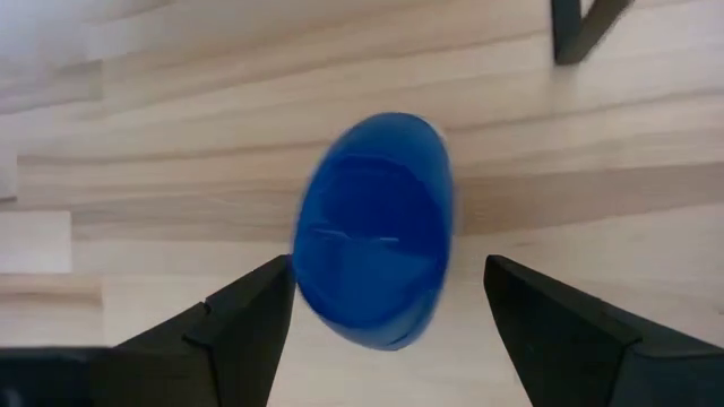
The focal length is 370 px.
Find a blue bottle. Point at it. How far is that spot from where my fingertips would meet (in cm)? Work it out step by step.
Where the fingertips would meet: pixel (395, 267), depth ~ 10.9 cm
Blue bottle: pixel (373, 235), depth ~ 8.9 cm
Forward = object depth - fingertip depth = 8.9 - 10.9 = -2.0 cm
Right of the fingertips ~ -0.7 cm
Down from the fingertips ~ -1.1 cm
Total distance = sqrt(forward**2 + right**2 + down**2) = sqrt((-2.0)**2 + (-0.7)**2 + (-1.1)**2) = 2.4 cm
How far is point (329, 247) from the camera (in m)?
0.090
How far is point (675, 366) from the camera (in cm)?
5.0
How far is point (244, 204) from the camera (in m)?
0.204
